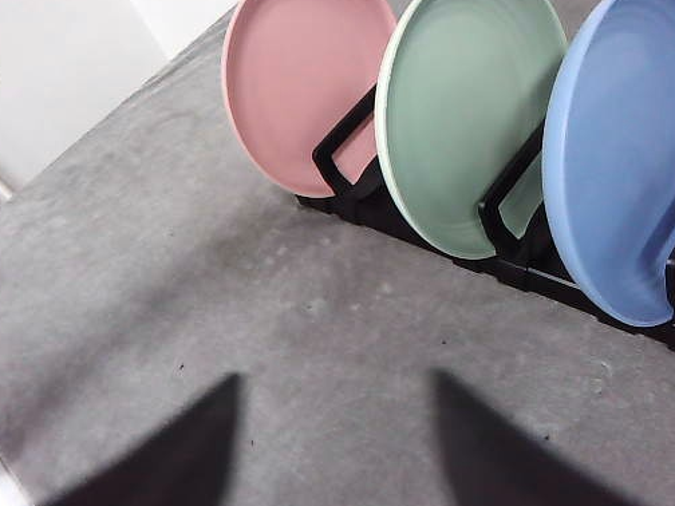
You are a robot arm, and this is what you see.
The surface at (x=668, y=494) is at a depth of 33.0cm.
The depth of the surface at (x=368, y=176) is 55.8cm.
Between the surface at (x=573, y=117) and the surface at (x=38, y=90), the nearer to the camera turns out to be the surface at (x=573, y=117).
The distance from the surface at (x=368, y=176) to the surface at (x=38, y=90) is 121.1cm.
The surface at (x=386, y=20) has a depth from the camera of 55.0cm.
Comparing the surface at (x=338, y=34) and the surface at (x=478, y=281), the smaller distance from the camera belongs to the surface at (x=478, y=281).
